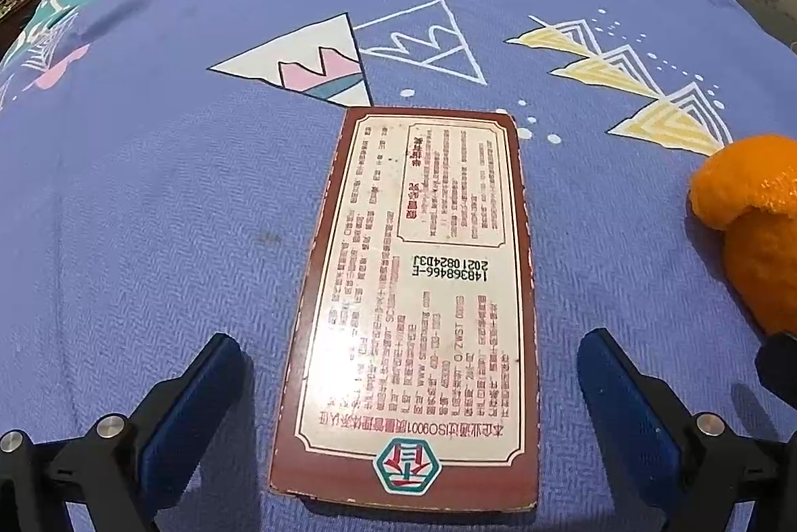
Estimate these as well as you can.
Question: Would you mind estimating how wide the flat box is in inches?
Answer: 2.2 inches

Question: Estimate the camera's range to the flat box. (in inches)
Answer: 3.8 inches

Question: What's the distance from my viewpoint to the blue bedspread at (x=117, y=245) in inches?
Answer: 5.5 inches

